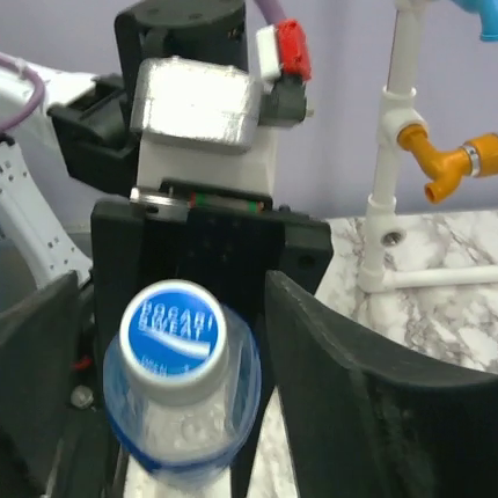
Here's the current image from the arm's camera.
<question>Sideways adjustment for the blue-labelled bottle? Reply in plain English.</question>
<answer>Close to 4 mm to the right.</answer>
<question>Q: how far are the fingertips from the cap at 171,329? Reply in plain English.</question>
<answer>Around 29 mm to the cap at 171,329.</answer>
